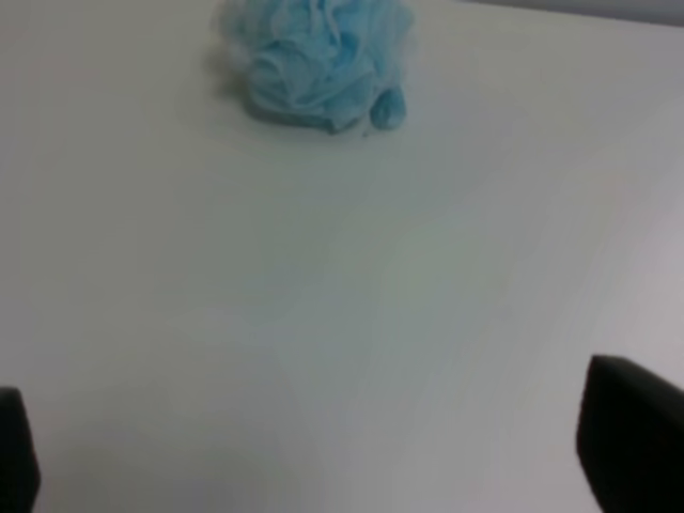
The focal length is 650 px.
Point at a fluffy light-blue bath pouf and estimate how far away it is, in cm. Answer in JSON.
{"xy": [319, 61], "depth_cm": 46.4}
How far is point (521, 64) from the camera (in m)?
0.574
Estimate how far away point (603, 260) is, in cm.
45.1
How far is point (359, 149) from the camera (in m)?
0.519
